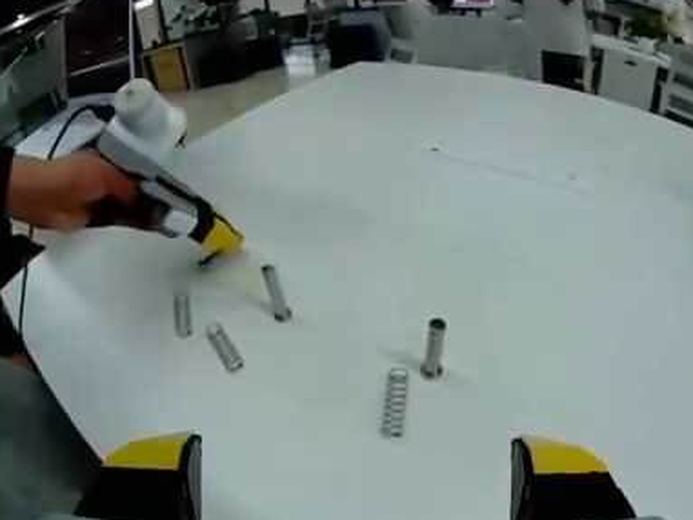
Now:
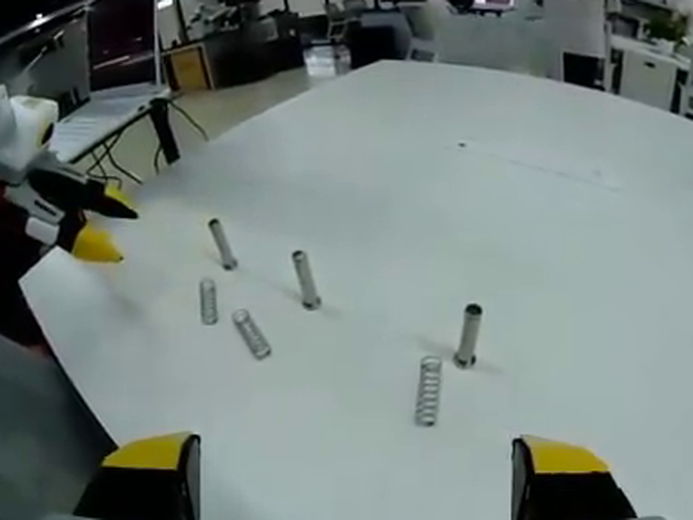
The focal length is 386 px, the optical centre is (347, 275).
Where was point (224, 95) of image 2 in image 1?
[204, 96]
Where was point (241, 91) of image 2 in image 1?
[220, 92]
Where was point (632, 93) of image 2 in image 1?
[611, 93]
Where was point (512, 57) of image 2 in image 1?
[490, 57]
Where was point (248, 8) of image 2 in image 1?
[228, 7]
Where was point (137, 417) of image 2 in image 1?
[116, 428]
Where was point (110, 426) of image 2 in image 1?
[90, 438]
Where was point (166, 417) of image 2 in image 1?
[146, 426]
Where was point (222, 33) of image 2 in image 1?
[202, 32]
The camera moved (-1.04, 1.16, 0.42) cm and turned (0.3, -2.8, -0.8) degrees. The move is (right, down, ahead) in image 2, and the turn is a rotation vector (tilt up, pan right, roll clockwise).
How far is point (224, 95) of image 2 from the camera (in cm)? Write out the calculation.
In image 1: (204, 96)
Lens distortion: too large to triangulate
Depth: about 422.5 cm
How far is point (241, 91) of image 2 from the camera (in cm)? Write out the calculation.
In image 1: (220, 92)
Lens distortion: too large to triangulate
Depth: about 422.6 cm
